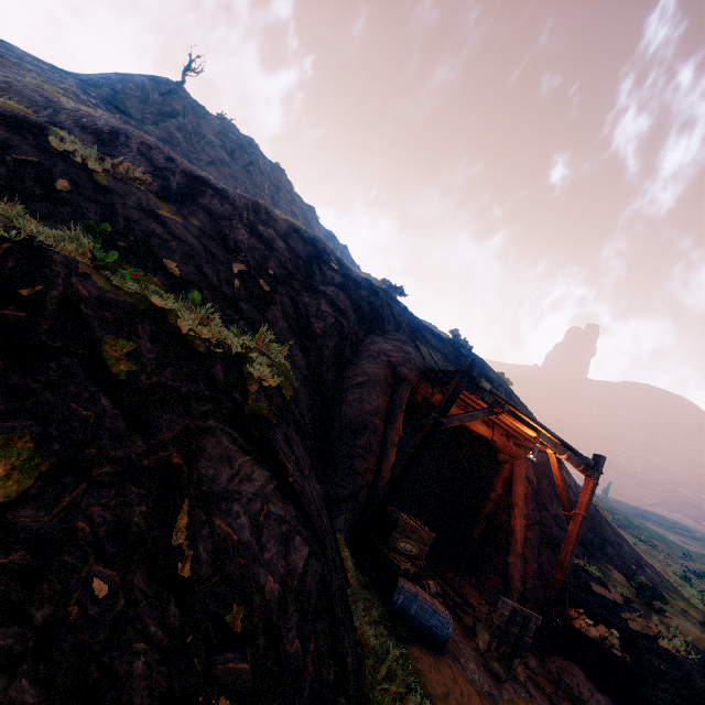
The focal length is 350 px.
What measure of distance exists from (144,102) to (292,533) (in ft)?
124

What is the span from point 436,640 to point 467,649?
46.3 inches

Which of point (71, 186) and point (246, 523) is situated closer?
point (246, 523)

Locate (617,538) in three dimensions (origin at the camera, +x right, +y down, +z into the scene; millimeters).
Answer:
(9706, 6800, 12914)

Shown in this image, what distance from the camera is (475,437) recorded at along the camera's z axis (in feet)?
41.5

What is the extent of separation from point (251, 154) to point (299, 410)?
36.1m

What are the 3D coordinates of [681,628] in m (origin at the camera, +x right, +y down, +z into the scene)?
(8.07, 6.78, 8.66)

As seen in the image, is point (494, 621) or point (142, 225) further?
point (142, 225)

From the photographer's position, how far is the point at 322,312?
9.95 meters

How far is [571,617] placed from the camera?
25.9 feet

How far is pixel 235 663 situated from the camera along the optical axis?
2023 mm

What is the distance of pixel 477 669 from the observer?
574 cm

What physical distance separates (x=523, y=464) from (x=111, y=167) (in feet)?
45.7

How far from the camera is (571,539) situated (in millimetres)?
8828

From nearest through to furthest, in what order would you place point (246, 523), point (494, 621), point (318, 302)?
1. point (246, 523)
2. point (494, 621)
3. point (318, 302)

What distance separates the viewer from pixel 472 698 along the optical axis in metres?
5.00

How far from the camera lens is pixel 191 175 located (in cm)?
1237

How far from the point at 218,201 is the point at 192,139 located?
23.4 meters

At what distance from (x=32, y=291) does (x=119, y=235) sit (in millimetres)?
4354

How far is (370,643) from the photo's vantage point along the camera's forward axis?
13.5ft

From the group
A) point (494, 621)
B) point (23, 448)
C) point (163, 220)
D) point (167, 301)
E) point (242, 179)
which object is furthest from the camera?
point (242, 179)

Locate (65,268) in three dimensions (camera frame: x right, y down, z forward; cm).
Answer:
(-282, -83, 347)

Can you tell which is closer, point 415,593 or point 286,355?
point 415,593
